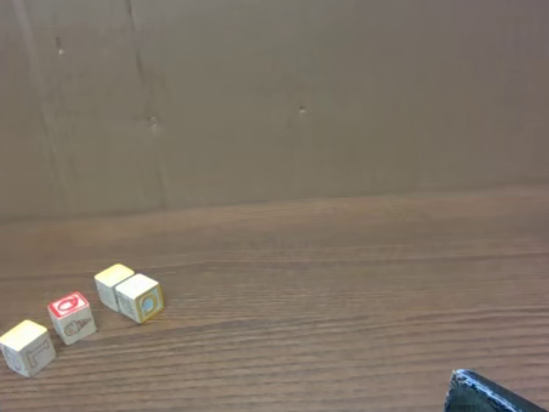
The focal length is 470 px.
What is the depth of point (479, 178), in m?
0.58
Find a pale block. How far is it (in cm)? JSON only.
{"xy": [26, 345], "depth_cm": 37.0}
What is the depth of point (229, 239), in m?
0.55
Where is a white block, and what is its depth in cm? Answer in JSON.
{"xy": [70, 309], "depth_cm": 40.7}
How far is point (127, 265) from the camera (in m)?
0.53
